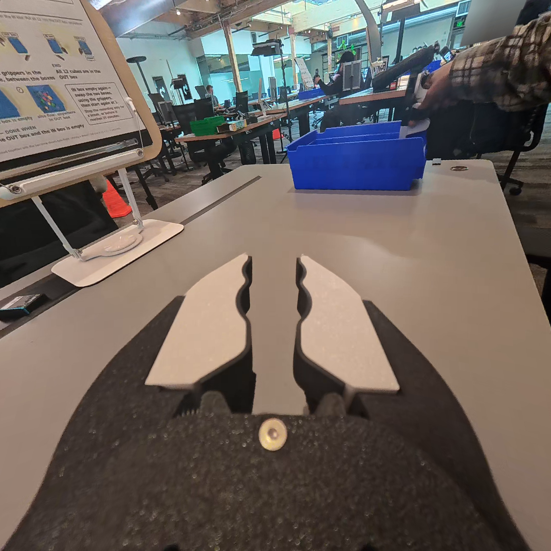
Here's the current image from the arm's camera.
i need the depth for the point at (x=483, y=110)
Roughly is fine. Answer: Roughly 1428 mm.
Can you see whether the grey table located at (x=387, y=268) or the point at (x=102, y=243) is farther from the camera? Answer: The point at (x=102, y=243).
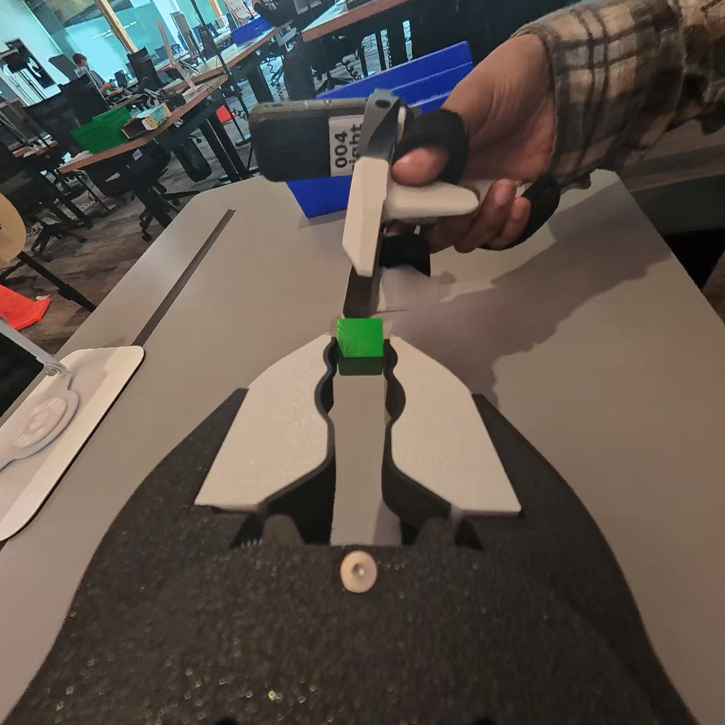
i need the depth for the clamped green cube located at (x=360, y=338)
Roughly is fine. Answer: Roughly 132 mm.
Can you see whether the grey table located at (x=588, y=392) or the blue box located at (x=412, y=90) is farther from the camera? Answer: The blue box.
